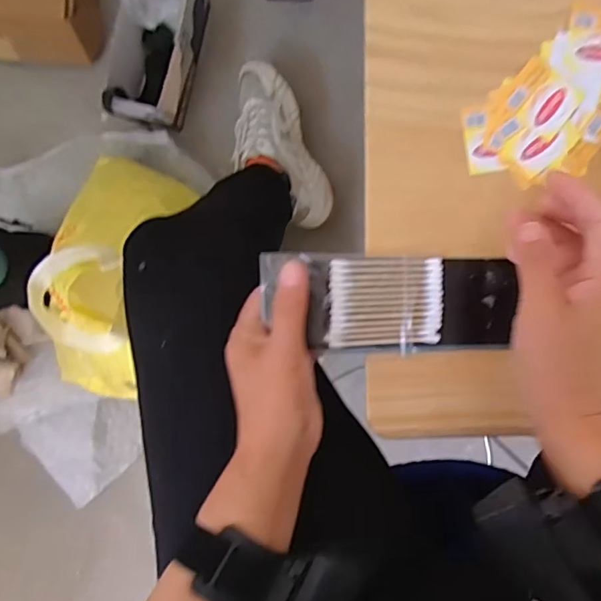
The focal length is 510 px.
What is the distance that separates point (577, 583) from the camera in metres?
0.23

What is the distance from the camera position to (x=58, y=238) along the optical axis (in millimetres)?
657

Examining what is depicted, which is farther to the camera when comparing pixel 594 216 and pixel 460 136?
pixel 460 136

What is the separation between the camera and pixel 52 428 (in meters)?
0.86

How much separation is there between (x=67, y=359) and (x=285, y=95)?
501mm

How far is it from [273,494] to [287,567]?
44 millimetres

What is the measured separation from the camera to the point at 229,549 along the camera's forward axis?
0.27 metres

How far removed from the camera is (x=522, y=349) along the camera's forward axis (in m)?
0.26

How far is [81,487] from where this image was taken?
879 millimetres

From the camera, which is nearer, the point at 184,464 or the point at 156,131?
the point at 184,464

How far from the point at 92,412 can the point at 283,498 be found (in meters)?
0.67

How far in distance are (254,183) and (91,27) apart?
41.9 cm

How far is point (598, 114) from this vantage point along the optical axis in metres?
0.32

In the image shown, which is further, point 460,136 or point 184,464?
point 184,464

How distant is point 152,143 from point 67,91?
0.840 ft

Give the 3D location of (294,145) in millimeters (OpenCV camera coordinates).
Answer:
(-5, -234, 786)

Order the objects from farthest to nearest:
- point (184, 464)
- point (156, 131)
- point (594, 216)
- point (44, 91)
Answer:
point (44, 91) > point (156, 131) > point (184, 464) > point (594, 216)

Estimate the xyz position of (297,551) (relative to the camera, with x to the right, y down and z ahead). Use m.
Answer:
(0.000, 0.151, 0.306)

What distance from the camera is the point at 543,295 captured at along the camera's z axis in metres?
0.25

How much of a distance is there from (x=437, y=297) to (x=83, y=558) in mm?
829

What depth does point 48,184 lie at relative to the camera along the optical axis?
88.9 centimetres

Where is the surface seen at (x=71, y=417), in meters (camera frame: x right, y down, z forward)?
(-0.364, 0.191, 0.875)

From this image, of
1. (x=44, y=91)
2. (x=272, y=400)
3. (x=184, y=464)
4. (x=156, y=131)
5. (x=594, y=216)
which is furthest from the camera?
(x=44, y=91)
